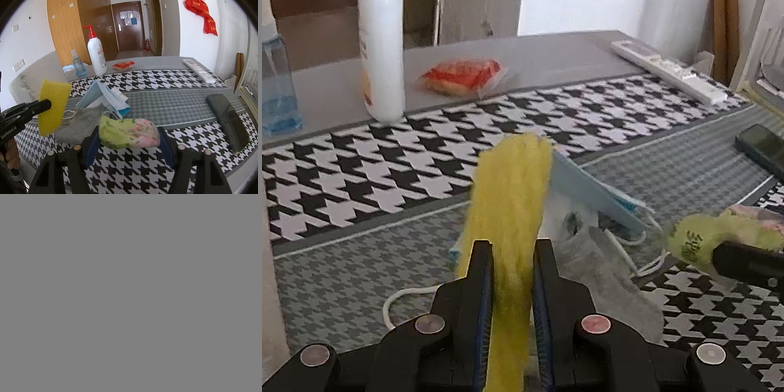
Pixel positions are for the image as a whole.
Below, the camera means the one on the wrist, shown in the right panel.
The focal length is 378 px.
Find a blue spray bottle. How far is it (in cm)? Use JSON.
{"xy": [272, 76], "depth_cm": 27.5}
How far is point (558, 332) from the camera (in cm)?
7.8
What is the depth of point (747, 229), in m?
0.164
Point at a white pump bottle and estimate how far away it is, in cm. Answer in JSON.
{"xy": [380, 21], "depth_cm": 27.7}
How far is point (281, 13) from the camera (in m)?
2.964
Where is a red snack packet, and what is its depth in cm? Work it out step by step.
Pixel: (459, 76)
Edge pixels: (422, 78), (496, 78)
Apparent size = 496 − 422 = 74 px
Actual size ≈ 7.8 cm
Distance from the camera = focal length × actual size / apparent size = 378 × 7.8 / 74 = 39.8 cm
